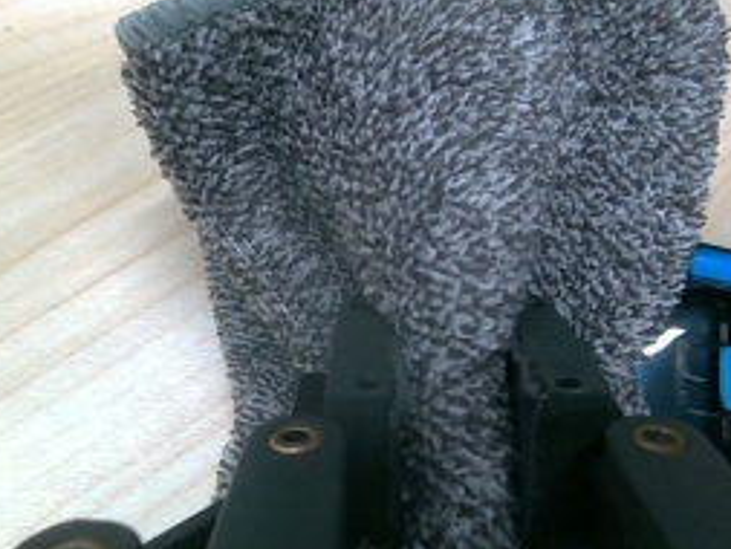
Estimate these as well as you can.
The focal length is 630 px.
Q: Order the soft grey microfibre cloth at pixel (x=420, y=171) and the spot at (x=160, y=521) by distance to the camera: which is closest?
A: The soft grey microfibre cloth at pixel (x=420, y=171).
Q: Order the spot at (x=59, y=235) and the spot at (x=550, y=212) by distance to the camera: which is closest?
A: The spot at (x=550, y=212).
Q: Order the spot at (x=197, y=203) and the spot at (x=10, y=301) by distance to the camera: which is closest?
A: The spot at (x=197, y=203).
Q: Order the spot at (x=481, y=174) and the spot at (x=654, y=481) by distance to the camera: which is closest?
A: The spot at (x=654, y=481).
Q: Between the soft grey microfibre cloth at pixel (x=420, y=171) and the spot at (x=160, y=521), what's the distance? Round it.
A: 3 in.
